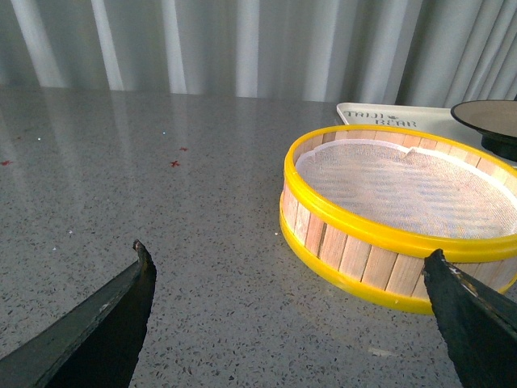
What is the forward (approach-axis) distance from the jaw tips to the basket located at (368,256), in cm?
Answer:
That'd be 9.9 centimetres.
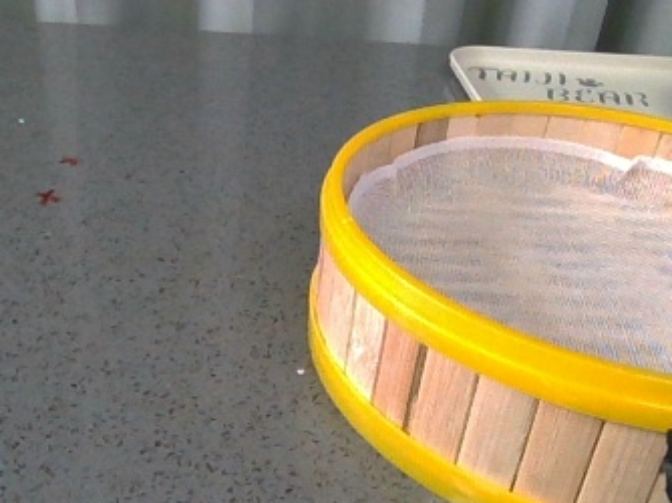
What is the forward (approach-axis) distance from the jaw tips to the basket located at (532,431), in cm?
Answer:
That'd be 10.0 centimetres.
